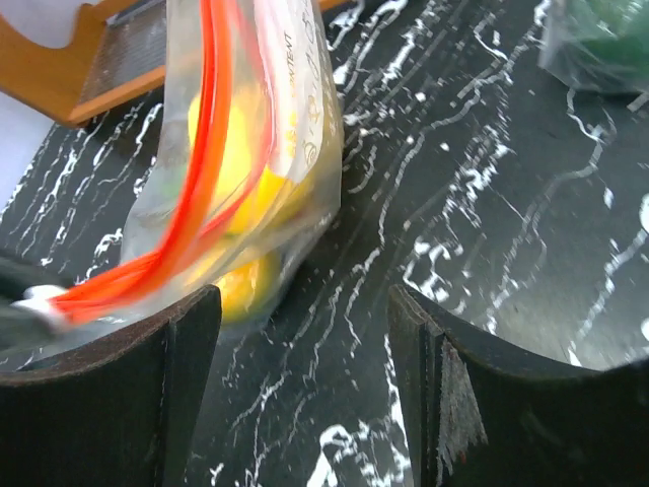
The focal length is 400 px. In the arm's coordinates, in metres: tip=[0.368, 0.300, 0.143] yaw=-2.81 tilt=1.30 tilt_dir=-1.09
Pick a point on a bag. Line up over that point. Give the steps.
Bag: pixel (595, 40)
Spot straight below the gripper: (401, 337)
Gap right in the image ≈ 0.129 m
Gap up in the image ≈ 0.130 m
Image right, in the arm's axes = (cos(yaw), sin(yaw)) = (cos(-2.81), sin(-2.81)) = (-0.946, -0.326)
Image up, in the arm's axes = (-sin(yaw), cos(yaw)) = (0.326, -0.946)
Move = gap right * image right + gap up * image up = 0.129 * (-0.946, -0.326) + 0.130 * (0.326, -0.946) = (-0.080, -0.165) m
New position = tip + move = (0.368, 0.300) + (-0.080, -0.165) = (0.288, 0.135) m
Distance to move = sqrt((-0.080)^2 + (-0.165)^2) = 0.183 m
Lined up before the move (within 0.02 m)? 0.183 >= 0.02, so no
